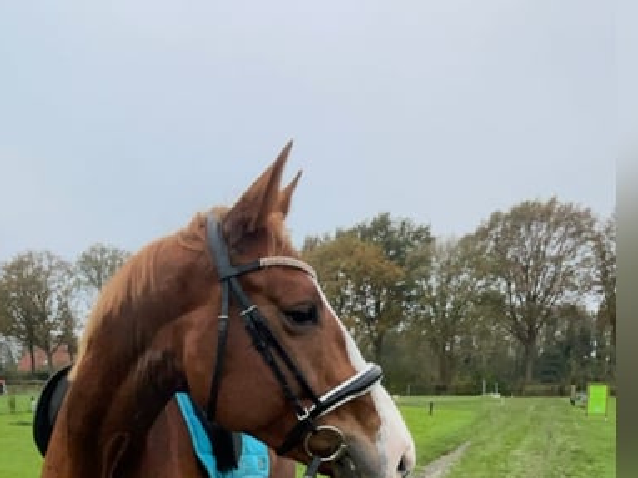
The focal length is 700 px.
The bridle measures twenty-six centimetres across.
